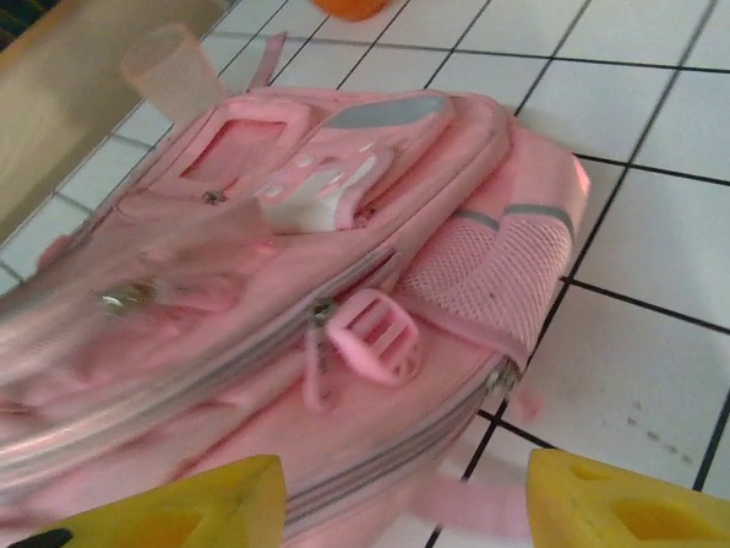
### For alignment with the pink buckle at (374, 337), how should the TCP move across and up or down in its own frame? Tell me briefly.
Move the gripper 0.9 centimeters left and 2.6 centimeters down.

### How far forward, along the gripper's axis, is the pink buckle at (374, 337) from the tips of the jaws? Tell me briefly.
Looks like 9.5 centimeters.

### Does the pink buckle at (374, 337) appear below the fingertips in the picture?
No.

